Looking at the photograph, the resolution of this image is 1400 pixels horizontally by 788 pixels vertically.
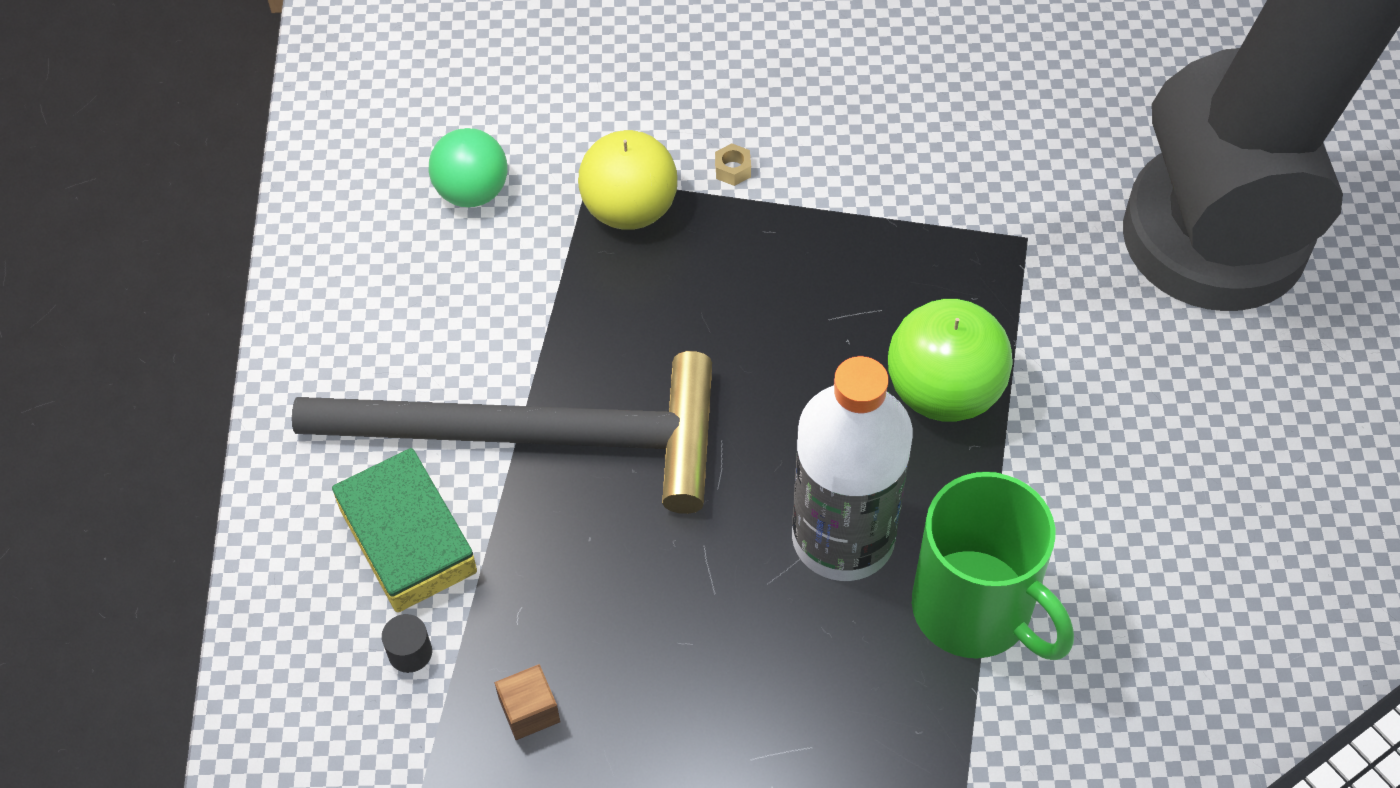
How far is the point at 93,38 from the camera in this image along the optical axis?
8.213 feet

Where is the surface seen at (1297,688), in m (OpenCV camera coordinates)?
(0.369, 0.182, 1.147)

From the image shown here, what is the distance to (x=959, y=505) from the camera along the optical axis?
1.139m

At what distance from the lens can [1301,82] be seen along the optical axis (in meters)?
1.143

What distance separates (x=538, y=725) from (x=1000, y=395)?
14.53 inches

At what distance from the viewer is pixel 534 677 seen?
44.30 inches

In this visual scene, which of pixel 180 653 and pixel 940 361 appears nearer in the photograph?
pixel 940 361

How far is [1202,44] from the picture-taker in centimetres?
143.1

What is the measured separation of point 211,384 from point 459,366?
1.013 metres

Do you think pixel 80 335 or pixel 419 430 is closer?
pixel 419 430

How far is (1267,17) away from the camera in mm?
1144

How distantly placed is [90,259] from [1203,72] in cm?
152.6

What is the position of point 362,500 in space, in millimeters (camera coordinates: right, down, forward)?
(-216, 68, 1192)

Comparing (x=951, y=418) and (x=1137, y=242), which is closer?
(x=951, y=418)

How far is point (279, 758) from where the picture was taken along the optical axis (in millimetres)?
1131

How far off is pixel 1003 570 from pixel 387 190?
52.8cm

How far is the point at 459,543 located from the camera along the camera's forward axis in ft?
3.852
